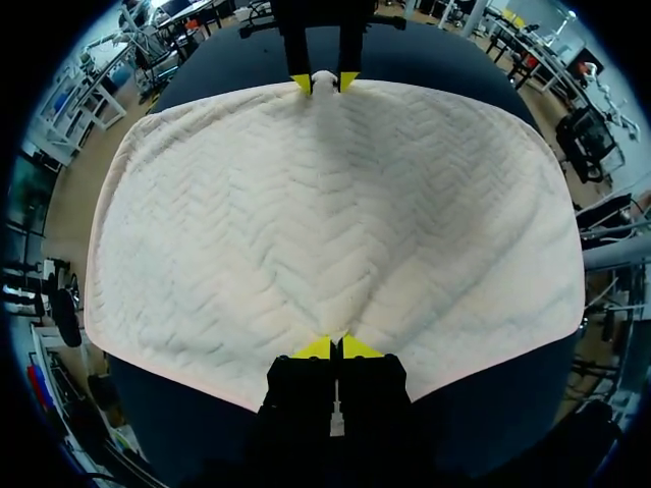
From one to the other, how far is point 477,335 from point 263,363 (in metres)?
0.171

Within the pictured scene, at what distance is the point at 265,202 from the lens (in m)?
0.164

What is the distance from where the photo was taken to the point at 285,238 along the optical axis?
157 mm

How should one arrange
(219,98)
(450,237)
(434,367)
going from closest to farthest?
(434,367)
(450,237)
(219,98)

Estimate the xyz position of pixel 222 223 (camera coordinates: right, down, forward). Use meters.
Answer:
(-0.083, -0.017, 0.161)

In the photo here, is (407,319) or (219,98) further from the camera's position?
(219,98)

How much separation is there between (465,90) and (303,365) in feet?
1.193

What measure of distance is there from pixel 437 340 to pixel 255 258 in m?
0.151

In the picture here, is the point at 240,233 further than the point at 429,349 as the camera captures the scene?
Yes

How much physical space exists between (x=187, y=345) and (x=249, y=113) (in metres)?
0.223

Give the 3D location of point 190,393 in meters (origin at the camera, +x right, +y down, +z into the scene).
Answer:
(-0.123, 0.131, 0.129)

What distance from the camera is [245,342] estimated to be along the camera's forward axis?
0.453 feet

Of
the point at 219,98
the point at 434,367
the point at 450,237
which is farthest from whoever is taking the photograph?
the point at 219,98

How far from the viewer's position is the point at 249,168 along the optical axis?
17.0cm

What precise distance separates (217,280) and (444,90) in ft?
1.096

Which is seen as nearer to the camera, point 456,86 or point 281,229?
point 281,229

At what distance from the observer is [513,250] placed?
0.154 meters

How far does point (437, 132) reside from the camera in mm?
177

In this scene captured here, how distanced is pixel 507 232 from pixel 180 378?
33.7 cm

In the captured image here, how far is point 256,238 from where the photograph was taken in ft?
0.518

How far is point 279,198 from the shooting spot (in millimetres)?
164

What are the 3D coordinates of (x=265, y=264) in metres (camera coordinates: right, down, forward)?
(-0.044, 0.015, 0.153)

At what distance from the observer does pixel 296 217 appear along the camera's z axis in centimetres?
16.1
